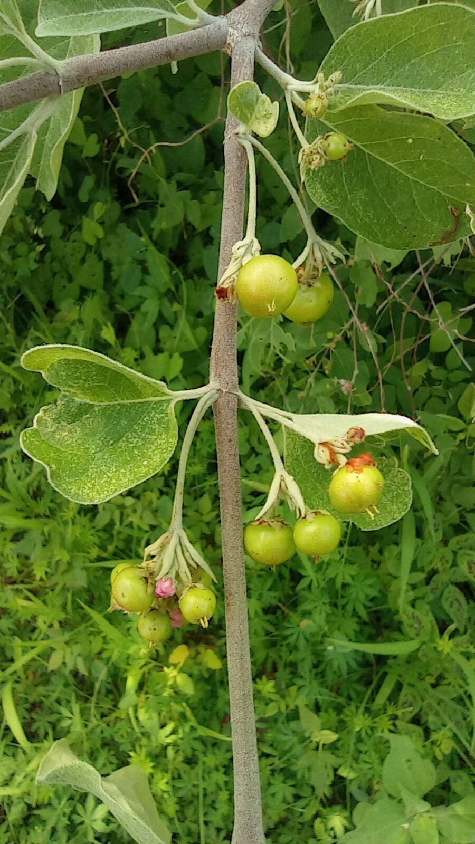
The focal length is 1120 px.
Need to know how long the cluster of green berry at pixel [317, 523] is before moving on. 30 mm.
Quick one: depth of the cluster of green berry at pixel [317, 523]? 218 mm.
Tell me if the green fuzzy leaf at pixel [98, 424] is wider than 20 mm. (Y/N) Y.
